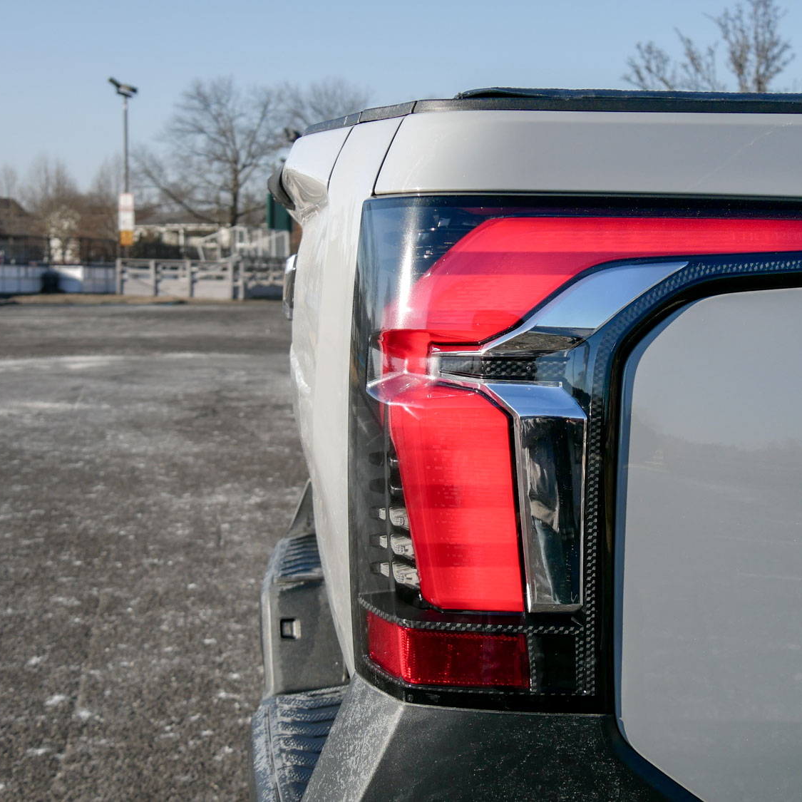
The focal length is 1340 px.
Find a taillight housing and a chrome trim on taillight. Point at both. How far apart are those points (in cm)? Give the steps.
Taillight housing: at (537, 410), depth ≈ 118.4 cm
Chrome trim on taillight: at (547, 491), depth ≈ 119.3 cm
Offset across the image ≈ 7.3 cm
Depth offset = 119.3 - 118.4 = 0.9 cm
Straight-line distance = √(offset across the image² + depth offset²) = √(7.3² + 0.9²) = 7.4 cm
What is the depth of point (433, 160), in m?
1.232
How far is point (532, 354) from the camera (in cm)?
119.4
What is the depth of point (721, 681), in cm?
122.6
